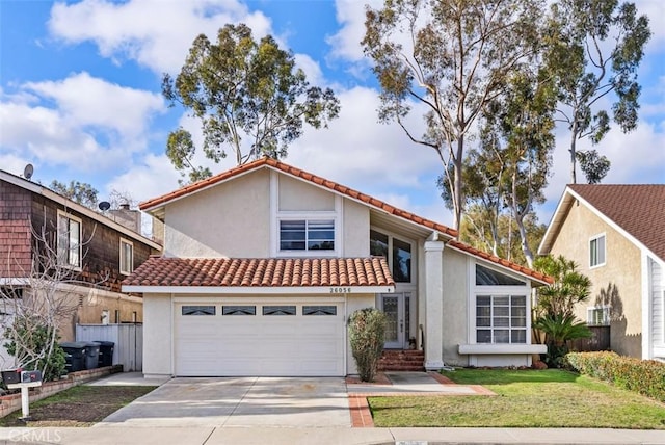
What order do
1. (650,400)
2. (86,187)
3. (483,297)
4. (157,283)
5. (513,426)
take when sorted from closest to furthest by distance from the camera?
(513,426) < (650,400) < (157,283) < (483,297) < (86,187)

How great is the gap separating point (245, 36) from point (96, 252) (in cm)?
1634

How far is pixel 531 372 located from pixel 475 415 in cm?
760

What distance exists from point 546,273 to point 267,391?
1234 cm

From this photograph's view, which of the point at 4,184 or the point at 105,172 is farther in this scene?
the point at 105,172

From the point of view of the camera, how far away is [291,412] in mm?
12844

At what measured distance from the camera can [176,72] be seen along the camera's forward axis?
34875 mm

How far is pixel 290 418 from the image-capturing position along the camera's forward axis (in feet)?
40.2

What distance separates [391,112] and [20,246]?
21121 mm

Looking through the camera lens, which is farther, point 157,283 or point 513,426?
point 157,283

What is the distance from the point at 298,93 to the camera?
35.7 meters

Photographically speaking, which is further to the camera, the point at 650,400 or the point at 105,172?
the point at 105,172

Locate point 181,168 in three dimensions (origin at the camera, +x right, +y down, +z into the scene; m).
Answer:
(-7.86, -2.78, 35.88)

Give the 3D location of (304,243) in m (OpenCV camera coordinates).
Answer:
(-0.77, 0.60, 19.39)

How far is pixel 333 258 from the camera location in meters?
19.3

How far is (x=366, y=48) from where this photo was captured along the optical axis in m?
33.8

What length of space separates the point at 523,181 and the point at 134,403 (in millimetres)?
28914

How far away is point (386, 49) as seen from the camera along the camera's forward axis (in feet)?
111

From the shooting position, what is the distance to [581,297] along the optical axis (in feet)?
74.2

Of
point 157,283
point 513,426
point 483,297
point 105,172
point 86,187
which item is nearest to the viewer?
point 513,426

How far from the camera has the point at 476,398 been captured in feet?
46.6

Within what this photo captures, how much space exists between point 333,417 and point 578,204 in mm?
17065

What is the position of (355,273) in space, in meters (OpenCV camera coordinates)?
(0.61, 1.34, 18.00)
